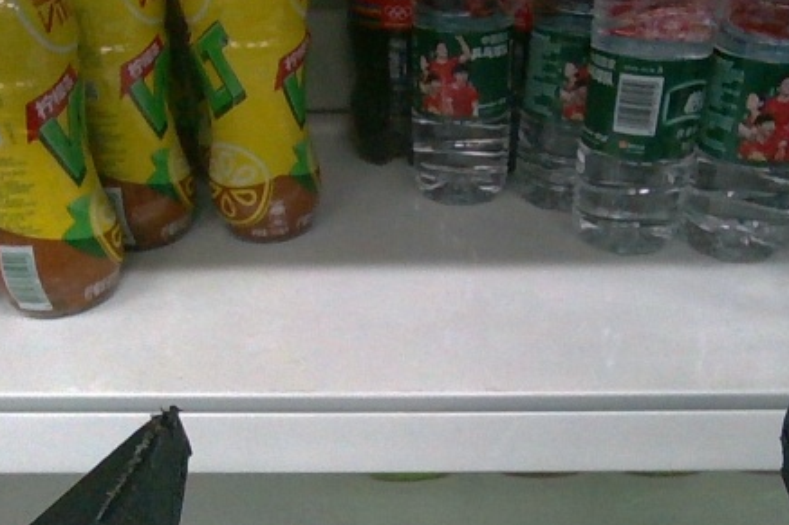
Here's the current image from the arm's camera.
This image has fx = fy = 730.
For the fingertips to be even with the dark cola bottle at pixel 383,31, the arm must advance 17.0 in.
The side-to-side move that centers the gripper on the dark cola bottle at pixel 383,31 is 1.0 in to the left.
